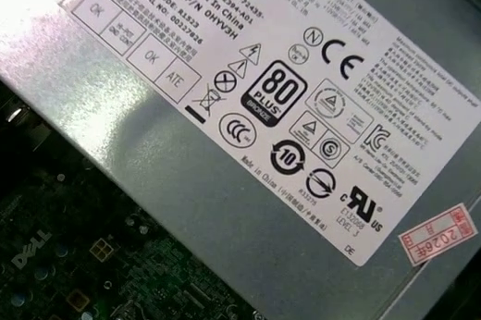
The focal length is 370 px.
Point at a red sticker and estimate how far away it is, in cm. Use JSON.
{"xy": [449, 228], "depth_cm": 7.3}
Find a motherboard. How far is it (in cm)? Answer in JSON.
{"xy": [72, 304], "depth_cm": 20.1}
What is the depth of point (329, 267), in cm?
7.1
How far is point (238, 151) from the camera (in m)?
0.072
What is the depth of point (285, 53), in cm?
7.3
